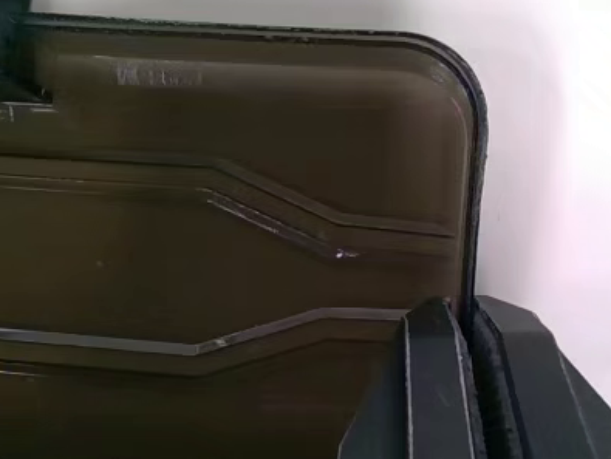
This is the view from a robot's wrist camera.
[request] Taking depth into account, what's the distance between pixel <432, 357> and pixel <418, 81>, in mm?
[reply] 48 mm
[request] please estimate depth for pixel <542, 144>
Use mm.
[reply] 107 mm
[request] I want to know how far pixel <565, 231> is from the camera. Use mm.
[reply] 105 mm
